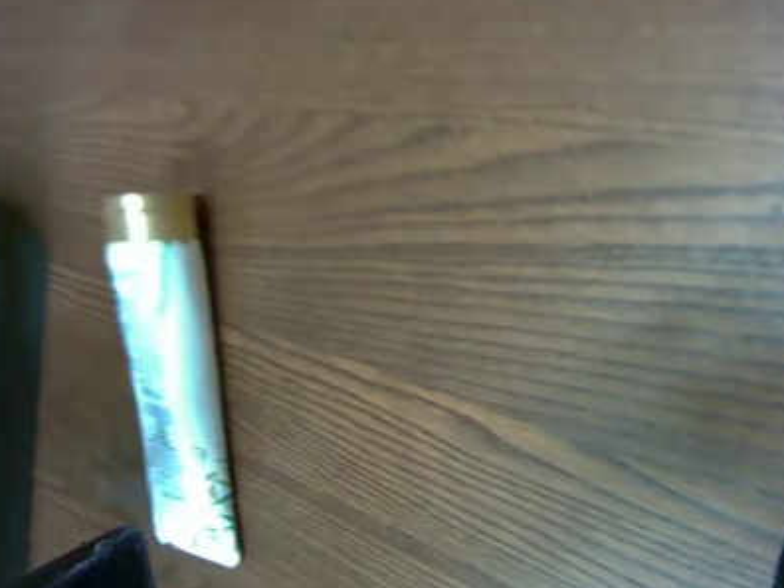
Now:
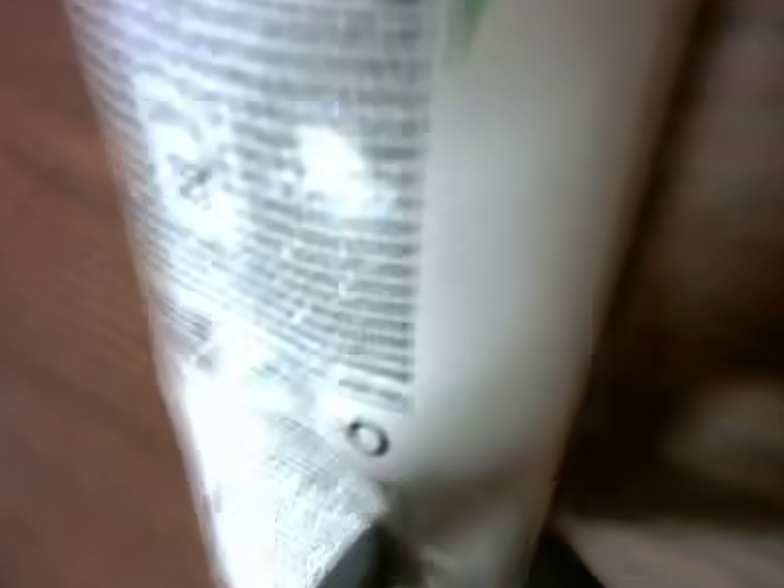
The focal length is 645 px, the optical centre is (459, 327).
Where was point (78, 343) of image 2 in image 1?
[463, 526]
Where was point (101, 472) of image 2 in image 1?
out of view
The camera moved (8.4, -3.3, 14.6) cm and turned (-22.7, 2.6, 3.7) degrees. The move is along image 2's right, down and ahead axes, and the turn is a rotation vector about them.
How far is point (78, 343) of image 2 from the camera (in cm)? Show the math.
Same point in image 1: (463, 526)
Lens distortion: small
With the camera's turn undone = (463, 526) rotated by (22.7, -2.6, -3.7) degrees = (438, 265)
Disparity in x = 438 − 78 = 360 px
Pixels from centre = 438 − 459 = -21 px
Depth = (focal length × move right − pixels from centre × move ahead) ÷ disparity = (645 × 8.4 − (-21) × 14.6) ÷ 360 = (5418 − (-306.6)) ÷ 360 = 5724.6 ÷ 360 = 15.9 cm
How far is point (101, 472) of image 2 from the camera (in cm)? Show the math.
Same point in image 1: out of view, so can't triangulate
Depth ≈ 18.3 cm
